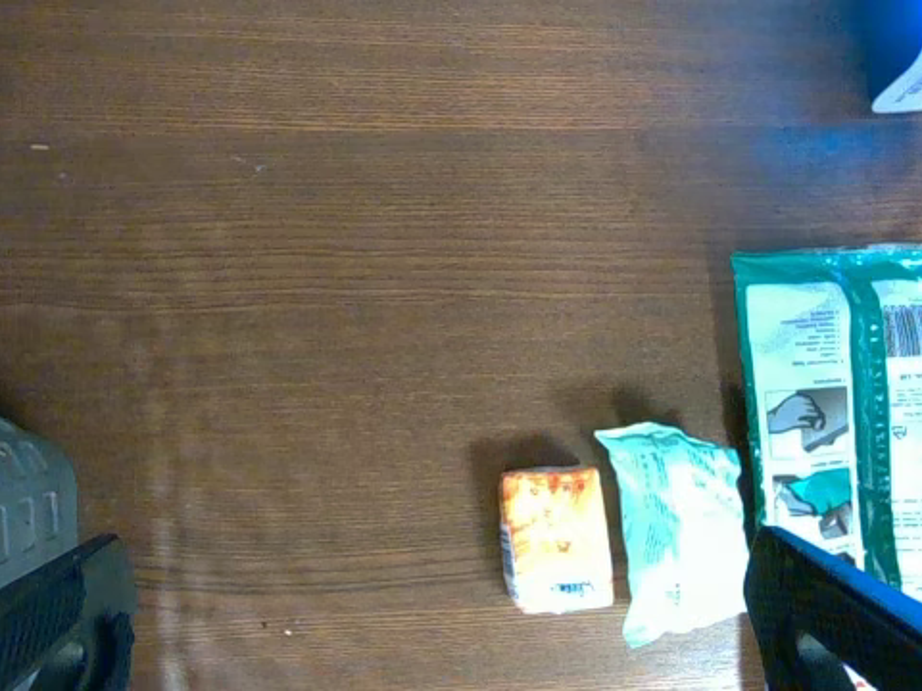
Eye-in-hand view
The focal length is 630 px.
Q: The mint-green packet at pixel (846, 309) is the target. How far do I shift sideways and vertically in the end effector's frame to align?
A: Right: 23.5 centimeters; down: 6.8 centimeters
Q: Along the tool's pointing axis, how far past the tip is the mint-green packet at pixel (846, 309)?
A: 26.4 centimeters
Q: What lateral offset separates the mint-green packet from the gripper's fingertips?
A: Right: 23.5 centimeters
